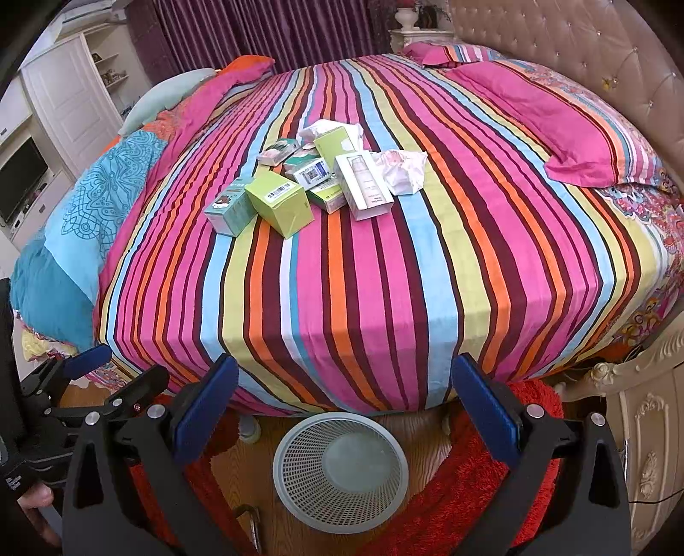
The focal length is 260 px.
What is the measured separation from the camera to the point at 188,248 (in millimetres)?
371

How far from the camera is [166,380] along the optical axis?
133mm

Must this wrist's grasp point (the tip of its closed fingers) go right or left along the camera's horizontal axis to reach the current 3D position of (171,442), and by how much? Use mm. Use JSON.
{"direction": "left", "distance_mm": 54}

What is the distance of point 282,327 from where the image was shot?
0.900ft

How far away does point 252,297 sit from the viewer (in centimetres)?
29.7

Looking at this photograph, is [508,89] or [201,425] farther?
[508,89]

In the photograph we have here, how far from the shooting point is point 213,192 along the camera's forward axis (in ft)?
1.473

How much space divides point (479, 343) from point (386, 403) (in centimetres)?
23.3

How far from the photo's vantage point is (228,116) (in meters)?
0.785

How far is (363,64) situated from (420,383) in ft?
4.395

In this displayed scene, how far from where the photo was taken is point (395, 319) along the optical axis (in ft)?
0.838

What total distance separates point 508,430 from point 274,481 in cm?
50.0

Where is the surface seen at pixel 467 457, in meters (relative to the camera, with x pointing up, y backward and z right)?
(-0.181, -0.203, 0.124)

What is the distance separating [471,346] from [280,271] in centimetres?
23.7

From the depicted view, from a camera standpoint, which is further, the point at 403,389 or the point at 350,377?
the point at 403,389

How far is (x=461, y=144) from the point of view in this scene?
390mm

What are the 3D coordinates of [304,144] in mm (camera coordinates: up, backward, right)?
(276, -475, -86)

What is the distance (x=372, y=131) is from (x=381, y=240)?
0.299 metres

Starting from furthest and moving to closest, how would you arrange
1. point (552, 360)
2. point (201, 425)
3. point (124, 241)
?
point (124, 241)
point (552, 360)
point (201, 425)

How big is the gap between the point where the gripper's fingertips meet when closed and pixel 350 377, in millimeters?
204

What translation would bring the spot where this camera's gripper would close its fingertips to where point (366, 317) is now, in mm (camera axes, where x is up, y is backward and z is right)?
(0, -132, 19)

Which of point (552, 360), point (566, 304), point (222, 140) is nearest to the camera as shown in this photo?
point (566, 304)

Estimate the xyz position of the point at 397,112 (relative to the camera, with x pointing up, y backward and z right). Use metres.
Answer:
(0.388, -0.505, 0.118)

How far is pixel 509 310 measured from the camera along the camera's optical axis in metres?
0.237

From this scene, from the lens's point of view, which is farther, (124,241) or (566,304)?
(124,241)

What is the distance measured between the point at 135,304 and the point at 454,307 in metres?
0.475

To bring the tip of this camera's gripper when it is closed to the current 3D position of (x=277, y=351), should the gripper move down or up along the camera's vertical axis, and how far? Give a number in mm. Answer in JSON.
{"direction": "down", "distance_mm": 43}
